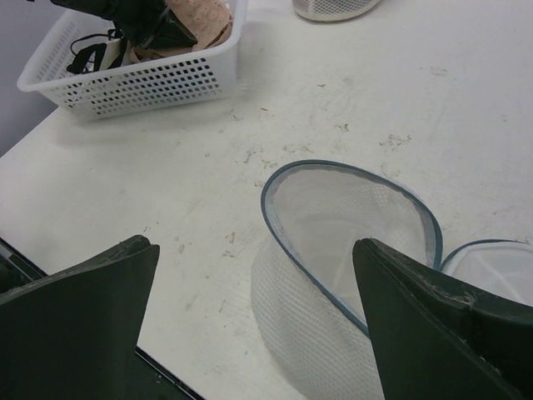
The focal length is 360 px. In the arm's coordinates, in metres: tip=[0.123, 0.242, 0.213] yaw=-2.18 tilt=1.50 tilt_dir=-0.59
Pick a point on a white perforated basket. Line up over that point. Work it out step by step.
White perforated basket: at (188, 78)
Going straight down, the gripper lands at: (302, 338)
Error right in the image ≈ -0.137 m
Error up in the image ≈ 0.366 m
Image right, in the arm's axes = (cos(yaw), sin(yaw)) = (cos(-2.18), sin(-2.18)) = (-0.572, -0.820)
Image up, in the arm's axes = (-sin(yaw), cos(yaw)) = (0.820, -0.572)
Move = error right * image right + error up * image up = -0.137 * (-0.572, -0.820) + 0.366 * (0.820, -0.572) = (0.378, -0.097) m
Target = tip + move = (0.123, 0.242) + (0.378, -0.097) = (0.501, 0.145) m
Length of the move = sqrt(0.378^2 + (-0.097)^2) = 0.390 m
Lined up before the move (within 0.02 m)? 0.390 >= 0.02, so no
